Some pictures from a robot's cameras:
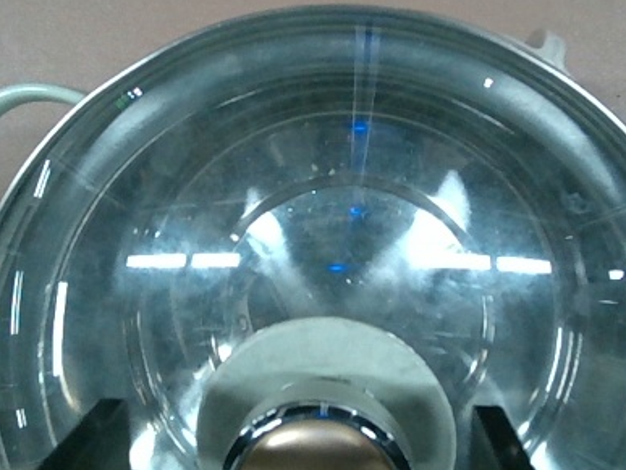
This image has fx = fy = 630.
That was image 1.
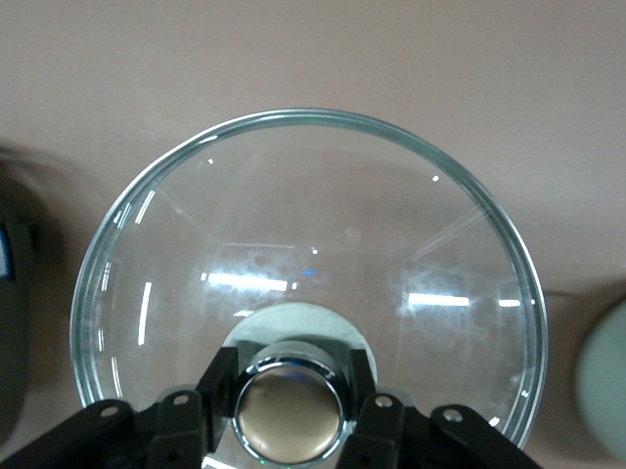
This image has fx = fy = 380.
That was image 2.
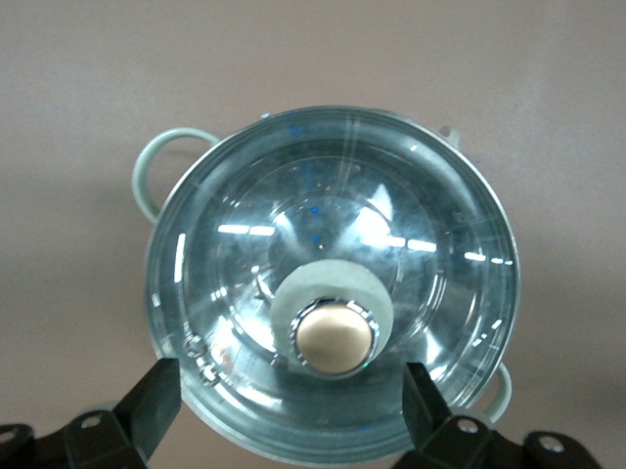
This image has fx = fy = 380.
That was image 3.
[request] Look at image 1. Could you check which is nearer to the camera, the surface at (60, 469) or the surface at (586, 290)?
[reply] The surface at (60, 469)
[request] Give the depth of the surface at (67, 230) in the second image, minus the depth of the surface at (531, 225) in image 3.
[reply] 0.083 metres
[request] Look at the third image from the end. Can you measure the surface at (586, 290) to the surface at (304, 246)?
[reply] 0.104 metres
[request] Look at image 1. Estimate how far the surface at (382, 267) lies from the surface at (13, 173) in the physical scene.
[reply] 0.215 metres
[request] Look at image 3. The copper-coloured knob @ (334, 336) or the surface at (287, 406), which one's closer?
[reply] The copper-coloured knob @ (334, 336)
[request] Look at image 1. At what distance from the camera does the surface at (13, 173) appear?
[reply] 0.341 metres
